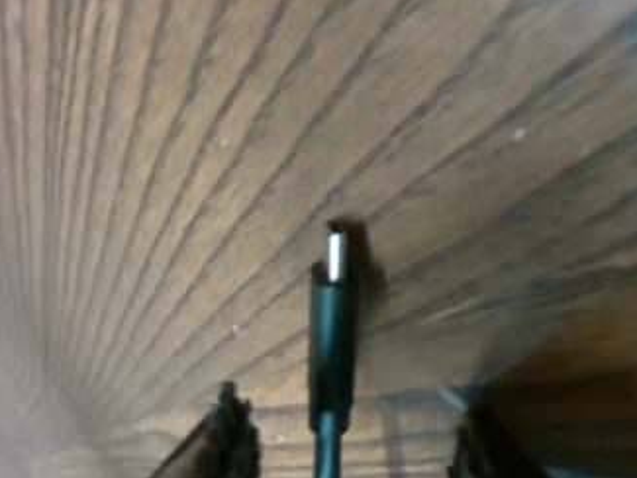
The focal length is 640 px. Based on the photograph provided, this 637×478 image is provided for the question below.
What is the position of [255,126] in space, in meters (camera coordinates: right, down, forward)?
(-0.010, -0.018, 0.102)

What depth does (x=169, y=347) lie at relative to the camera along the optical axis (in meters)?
0.183

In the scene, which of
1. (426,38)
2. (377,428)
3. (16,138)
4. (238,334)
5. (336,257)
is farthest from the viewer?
(16,138)

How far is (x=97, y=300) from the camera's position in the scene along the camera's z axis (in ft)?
0.701

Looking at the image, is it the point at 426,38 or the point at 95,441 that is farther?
the point at 95,441

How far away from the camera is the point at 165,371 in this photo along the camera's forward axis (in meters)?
0.197

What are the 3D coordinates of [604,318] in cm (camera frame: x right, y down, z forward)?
(3.3, 0.9, 7.0)

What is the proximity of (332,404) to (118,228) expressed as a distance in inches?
3.54

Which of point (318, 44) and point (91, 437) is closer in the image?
point (318, 44)

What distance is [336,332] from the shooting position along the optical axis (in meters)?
0.099

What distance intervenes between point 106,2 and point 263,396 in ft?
0.299

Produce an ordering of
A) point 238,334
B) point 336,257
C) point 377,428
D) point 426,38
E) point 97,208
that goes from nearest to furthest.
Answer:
point 426,38
point 336,257
point 377,428
point 238,334
point 97,208

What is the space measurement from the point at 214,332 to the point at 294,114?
0.076 m

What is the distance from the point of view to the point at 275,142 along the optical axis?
0.330ft

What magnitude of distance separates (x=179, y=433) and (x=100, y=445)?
0.135 meters

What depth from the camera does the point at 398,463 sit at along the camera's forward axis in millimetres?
120

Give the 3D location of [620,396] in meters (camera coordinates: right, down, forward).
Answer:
(0.036, 0.019, 0.074)

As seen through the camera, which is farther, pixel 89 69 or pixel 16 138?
pixel 16 138

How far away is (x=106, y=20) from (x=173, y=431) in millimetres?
149

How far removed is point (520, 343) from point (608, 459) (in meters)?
0.018

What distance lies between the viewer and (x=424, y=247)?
0.284 ft

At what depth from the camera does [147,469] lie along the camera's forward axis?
0.925ft

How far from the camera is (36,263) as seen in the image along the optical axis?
9.81 inches
